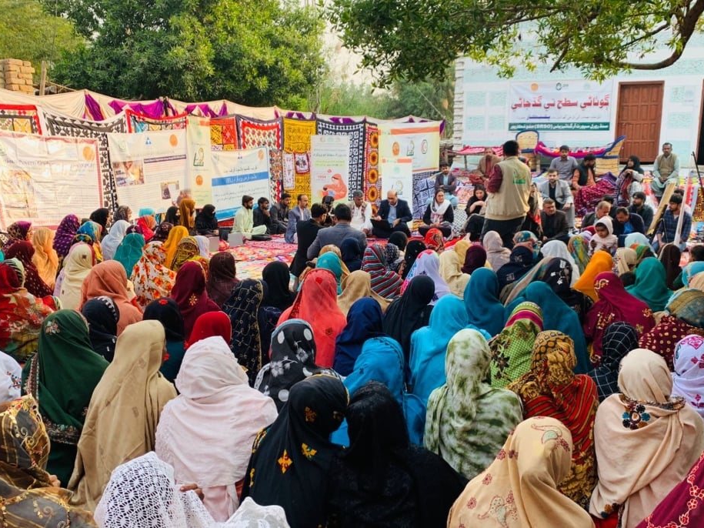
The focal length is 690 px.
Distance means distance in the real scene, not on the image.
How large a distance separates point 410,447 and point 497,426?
0.41 meters

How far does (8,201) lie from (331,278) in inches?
227

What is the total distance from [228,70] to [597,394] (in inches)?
542

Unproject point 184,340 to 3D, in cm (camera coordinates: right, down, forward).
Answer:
(-92, 42, 377)

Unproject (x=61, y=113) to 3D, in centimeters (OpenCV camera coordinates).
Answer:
(-374, -194, 883)

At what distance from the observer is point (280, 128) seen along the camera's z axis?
41.9 feet

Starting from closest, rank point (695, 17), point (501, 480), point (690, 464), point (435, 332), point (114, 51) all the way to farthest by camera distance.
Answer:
point (501, 480) < point (690, 464) < point (435, 332) < point (695, 17) < point (114, 51)

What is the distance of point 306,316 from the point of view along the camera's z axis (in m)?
3.74

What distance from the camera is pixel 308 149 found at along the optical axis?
13346 mm

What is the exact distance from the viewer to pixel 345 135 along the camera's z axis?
13.1 meters

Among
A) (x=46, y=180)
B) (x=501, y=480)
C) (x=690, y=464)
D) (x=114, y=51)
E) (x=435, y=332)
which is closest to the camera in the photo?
(x=501, y=480)

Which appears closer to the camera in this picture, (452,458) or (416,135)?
(452,458)

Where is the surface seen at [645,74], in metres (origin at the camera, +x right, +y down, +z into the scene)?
(6.73, -4.36, 15.82)

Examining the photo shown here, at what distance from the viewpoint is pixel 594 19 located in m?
5.33

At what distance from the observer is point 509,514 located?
1.70 metres

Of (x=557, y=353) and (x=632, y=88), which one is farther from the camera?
(x=632, y=88)

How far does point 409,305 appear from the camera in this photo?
375 centimetres

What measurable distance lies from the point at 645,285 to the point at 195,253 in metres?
3.36

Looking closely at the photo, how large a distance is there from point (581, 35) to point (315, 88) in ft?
46.0

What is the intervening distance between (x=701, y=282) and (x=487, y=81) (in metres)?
14.0

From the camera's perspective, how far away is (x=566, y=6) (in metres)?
4.59

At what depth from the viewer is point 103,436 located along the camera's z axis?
2.51 m

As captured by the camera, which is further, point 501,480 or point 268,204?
point 268,204
